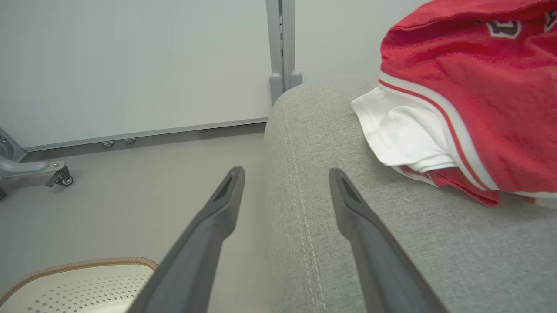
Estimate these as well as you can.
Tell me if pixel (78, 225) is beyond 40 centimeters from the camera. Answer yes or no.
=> Yes.
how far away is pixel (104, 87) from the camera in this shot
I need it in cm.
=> About 63.4 centimeters.
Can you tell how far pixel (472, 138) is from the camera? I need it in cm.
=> About 15.0 centimeters.
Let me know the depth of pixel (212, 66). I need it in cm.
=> About 63.6 centimeters.
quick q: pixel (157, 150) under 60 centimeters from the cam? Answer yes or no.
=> No.
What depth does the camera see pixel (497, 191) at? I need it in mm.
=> About 157 millimeters.
